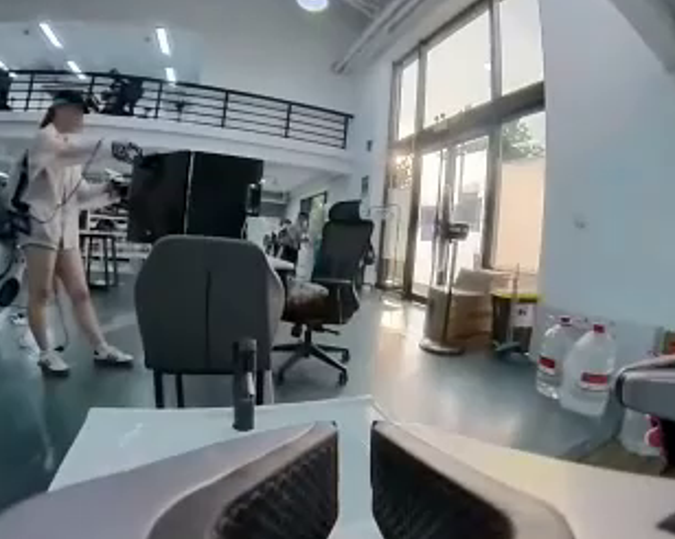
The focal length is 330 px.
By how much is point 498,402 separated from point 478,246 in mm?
2303

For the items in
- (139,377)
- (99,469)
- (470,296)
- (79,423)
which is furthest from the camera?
(470,296)

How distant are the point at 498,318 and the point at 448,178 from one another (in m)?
2.185

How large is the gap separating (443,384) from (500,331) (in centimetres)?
105.2

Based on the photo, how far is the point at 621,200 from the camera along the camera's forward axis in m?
2.020

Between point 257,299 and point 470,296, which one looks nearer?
point 257,299

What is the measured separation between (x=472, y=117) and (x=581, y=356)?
3.302m

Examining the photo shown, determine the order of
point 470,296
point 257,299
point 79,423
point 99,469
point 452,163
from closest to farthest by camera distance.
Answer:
1. point 99,469
2. point 257,299
3. point 79,423
4. point 470,296
5. point 452,163

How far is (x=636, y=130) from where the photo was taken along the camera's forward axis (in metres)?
1.866

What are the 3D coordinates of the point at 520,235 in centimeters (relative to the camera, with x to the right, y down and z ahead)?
(193.3, -35.6, 322.7)

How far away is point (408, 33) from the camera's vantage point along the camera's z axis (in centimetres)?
472.1

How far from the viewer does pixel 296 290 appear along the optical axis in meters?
2.107

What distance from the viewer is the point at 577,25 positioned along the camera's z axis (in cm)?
215.8

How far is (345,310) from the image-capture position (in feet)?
6.738

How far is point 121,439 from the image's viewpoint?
20.98 inches

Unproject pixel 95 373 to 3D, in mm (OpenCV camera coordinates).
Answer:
(-1416, 612, 1658)

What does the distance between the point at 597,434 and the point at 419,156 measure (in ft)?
14.034

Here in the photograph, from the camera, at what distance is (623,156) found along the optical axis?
1980mm

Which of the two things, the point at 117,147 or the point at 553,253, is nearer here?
the point at 117,147

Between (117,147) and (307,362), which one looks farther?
(307,362)

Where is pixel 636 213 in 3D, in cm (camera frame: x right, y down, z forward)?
(219.3, -40.5, 191.8)

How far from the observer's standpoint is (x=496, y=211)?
3.510 meters

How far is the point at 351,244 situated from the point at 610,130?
2.263 metres
